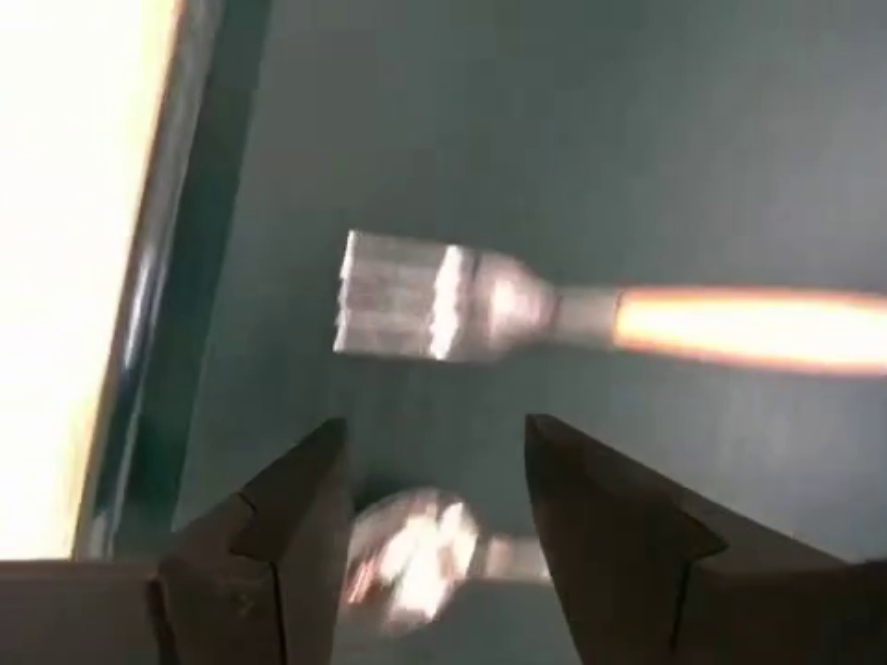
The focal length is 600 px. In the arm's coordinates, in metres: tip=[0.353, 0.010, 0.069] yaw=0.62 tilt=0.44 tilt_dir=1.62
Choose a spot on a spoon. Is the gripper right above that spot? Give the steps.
Spoon: pixel (424, 551)
Spot straight below the gripper: (358, 405)
Gap right in the image ≈ 0.021 m
Gap up in the image ≈ -0.046 m
Image right, in the arm's axes = (cos(yaw), sin(yaw)) = (cos(0.62), sin(0.62)) = (0.814, 0.581)
Image up, in the arm's axes = (-sin(yaw), cos(yaw)) = (-0.581, 0.814)
Move = gap right * image right + gap up * image up = 0.021 * (0.814, 0.581) + (-0.046) * (-0.581, 0.814) = (0.044, -0.025) m
Goal = tip + move = (0.353, 0.010) + (0.044, -0.025) = (0.397, -0.015) m
Distance to move = sqrt(0.044^2 + (-0.025)^2) = 0.051 m
Lined up (within 0.02 m)? 0.051 >= 0.02, so no
